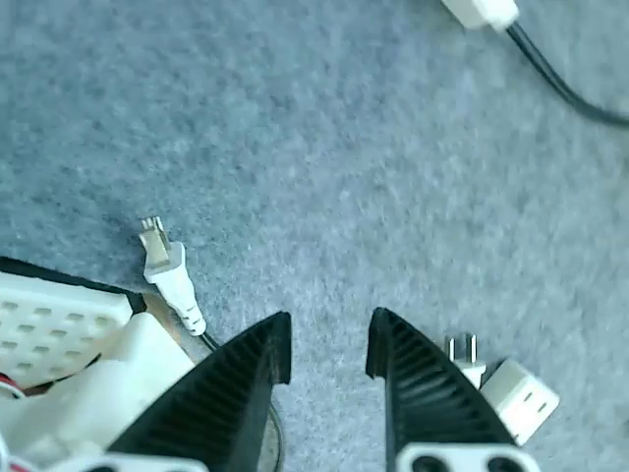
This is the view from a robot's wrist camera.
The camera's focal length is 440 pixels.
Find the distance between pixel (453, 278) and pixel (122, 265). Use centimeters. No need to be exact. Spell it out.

Sixteen centimetres.

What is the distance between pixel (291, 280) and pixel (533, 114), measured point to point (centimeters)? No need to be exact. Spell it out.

Fourteen centimetres.

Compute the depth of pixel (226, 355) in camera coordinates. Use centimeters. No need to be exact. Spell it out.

Eleven centimetres.

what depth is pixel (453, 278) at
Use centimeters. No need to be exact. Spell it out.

Twenty-two centimetres.

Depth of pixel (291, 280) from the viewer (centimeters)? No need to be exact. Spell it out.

Twenty-one centimetres.

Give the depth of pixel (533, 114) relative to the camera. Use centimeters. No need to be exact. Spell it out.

Twenty-one centimetres.

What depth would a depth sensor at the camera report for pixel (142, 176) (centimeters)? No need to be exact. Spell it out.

Eighteen centimetres.

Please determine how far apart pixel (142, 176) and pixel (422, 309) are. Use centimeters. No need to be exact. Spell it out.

Fourteen centimetres.

